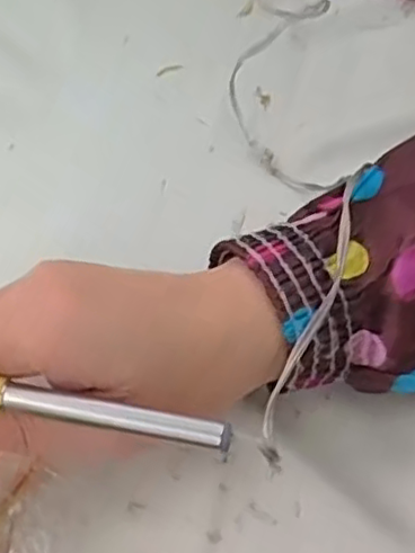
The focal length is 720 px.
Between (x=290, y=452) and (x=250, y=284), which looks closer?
(x=250, y=284)

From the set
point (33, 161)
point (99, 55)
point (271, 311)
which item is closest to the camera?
point (271, 311)

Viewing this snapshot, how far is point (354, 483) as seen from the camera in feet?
0.867

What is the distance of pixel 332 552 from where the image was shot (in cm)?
25.0

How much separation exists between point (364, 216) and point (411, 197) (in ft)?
0.053

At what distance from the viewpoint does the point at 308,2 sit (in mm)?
412

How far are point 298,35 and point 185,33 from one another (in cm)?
6.1

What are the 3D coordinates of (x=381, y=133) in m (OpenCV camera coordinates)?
(0.086, -0.071, 0.369)

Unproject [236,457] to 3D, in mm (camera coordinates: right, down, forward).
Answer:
(10, 67, 265)

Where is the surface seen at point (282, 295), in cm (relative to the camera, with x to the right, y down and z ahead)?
(2.4, 0.6, 23.7)

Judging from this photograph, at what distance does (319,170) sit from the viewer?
350 mm

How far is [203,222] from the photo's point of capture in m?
0.331

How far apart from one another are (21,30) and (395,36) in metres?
0.203

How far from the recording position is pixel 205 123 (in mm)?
362

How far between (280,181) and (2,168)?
13.2cm

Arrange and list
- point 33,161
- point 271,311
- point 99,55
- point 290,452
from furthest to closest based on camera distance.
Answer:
point 99,55 > point 33,161 > point 290,452 > point 271,311

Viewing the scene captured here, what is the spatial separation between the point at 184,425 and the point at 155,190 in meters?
0.171

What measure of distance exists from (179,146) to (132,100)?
39 mm

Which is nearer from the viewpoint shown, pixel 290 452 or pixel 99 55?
pixel 290 452

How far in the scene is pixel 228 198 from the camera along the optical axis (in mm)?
335

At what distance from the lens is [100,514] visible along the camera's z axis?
25.0 cm

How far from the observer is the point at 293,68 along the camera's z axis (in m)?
0.388
